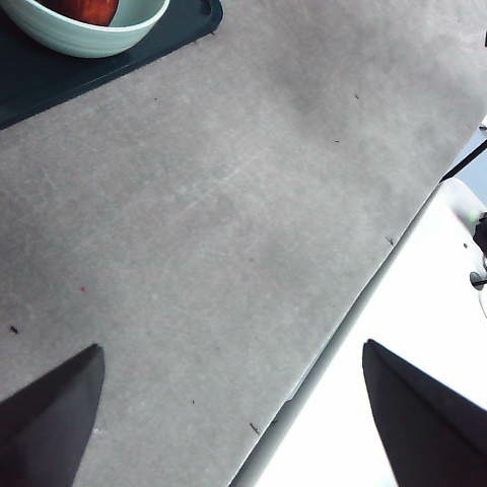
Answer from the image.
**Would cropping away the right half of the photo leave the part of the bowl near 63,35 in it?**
yes

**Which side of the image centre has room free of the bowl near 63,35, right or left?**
right

